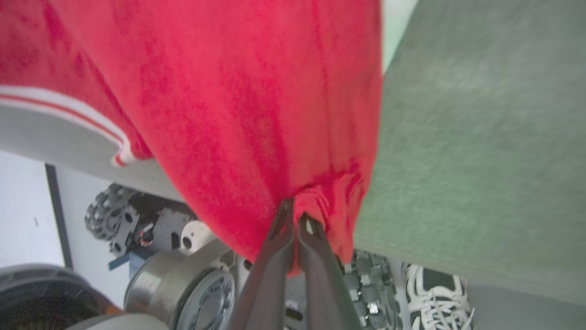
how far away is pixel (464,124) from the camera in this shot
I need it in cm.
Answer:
8.4 cm
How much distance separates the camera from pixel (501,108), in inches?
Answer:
3.1 in
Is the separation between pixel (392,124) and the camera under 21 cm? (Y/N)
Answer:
Y
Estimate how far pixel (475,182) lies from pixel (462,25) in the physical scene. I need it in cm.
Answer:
6.2 cm
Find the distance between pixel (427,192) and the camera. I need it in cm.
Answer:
10.4 cm
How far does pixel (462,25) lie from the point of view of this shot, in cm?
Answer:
7.3 cm
